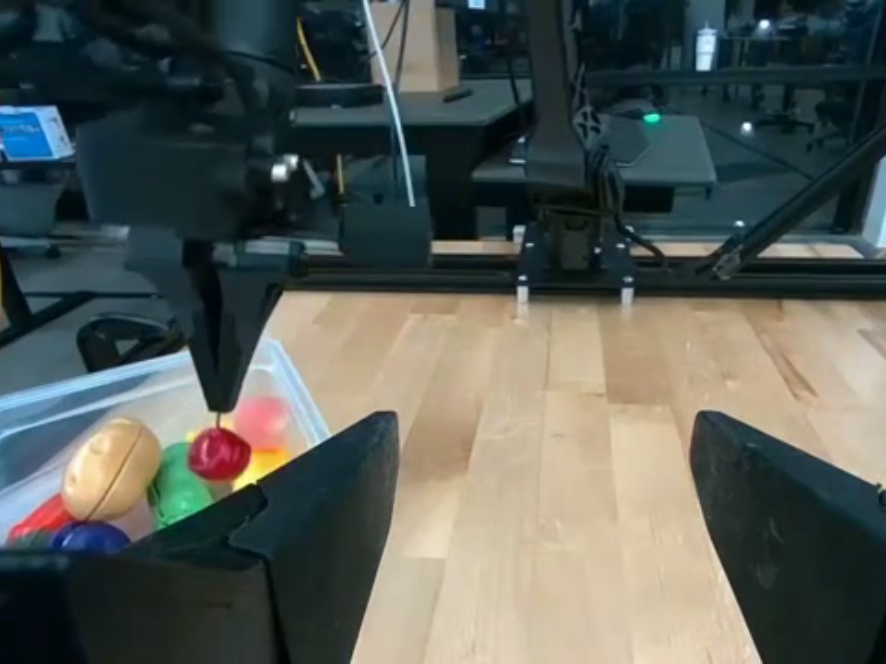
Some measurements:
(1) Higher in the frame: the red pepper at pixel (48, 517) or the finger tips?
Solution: The finger tips are higher in the frame.
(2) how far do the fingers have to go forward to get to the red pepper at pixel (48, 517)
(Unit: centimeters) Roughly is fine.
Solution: The red pepper at pixel (48, 517): 15 centimeters.
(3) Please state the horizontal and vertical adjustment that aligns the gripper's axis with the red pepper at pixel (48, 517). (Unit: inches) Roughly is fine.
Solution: Move the gripper 9 inches left and 5 inches down.
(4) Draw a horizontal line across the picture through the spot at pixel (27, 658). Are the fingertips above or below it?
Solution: The fingertips appear above the spot at pixel (27, 658) in the picture.
